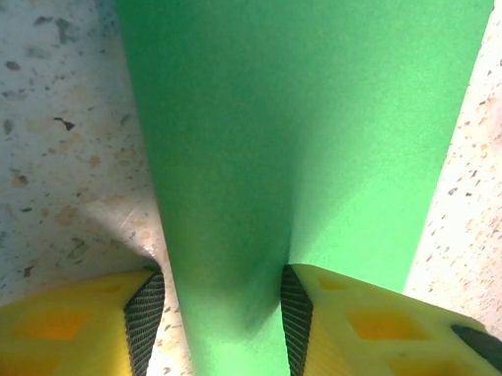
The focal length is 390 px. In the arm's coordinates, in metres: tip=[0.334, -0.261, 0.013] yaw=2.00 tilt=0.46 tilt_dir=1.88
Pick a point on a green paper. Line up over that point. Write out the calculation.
Green paper: at (303, 37)
Where the gripper would land: (210, 270)
Offset right in the picture ≈ 0.021 m
Offset up in the picture ≈ 0.056 m
Picture right, in the arm's axes = (cos(yaw), sin(yaw)) = (cos(2.00), sin(2.00)) = (-0.416, 0.909)
Picture up, in the arm's axes = (-sin(yaw), cos(yaw)) = (-0.909, -0.416)
Move = offset right * picture right + offset up * picture up = 0.021 * (-0.416, 0.909) + 0.056 * (-0.909, -0.416) = (-0.060, -0.004) m
New position = tip + move = (0.334, -0.261) + (-0.060, -0.004) = (0.274, -0.265) m
Length of the move = sqrt((-0.060)^2 + (-0.004)^2) = 0.060 m
Lined up already (within 0.02 m)? 0.060 >= 0.02, so no
